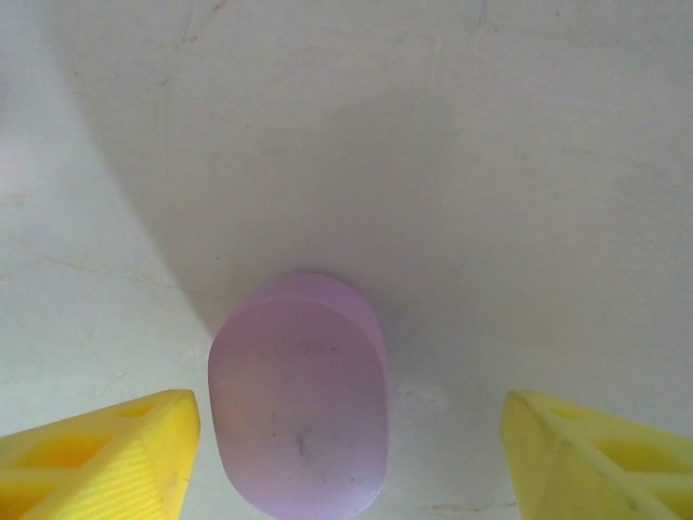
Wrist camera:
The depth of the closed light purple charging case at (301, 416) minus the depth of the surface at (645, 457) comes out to 2.2cm.
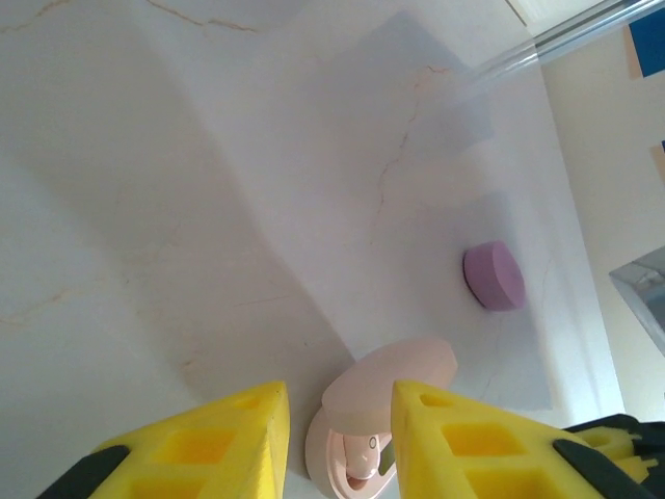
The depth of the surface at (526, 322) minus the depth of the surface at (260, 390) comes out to 28.4cm.
